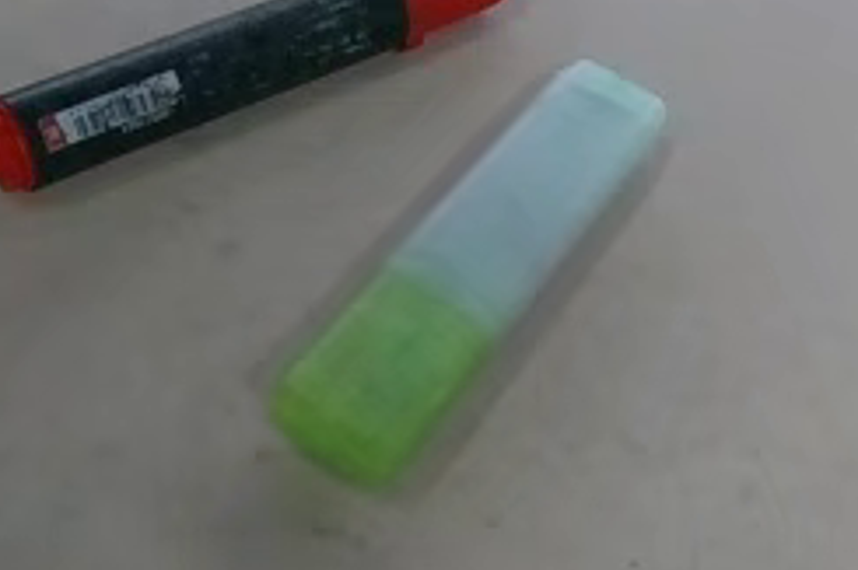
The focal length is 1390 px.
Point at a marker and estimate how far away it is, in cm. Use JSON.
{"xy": [50, 131], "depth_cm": 23.8}
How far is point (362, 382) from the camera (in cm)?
22.5
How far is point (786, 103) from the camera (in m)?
0.271
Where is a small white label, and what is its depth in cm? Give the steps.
Pixel: (138, 106)
Edge pixels: (43, 140), (181, 90)
Span in pixels = √((181 - 43)² + (140 - 90)²) = 147 px
Real span ≈ 2.7 cm
Distance = focal length × real span / span in pixels = 1390 × 2.7 / 147 = 25.5 cm
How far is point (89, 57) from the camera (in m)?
0.259
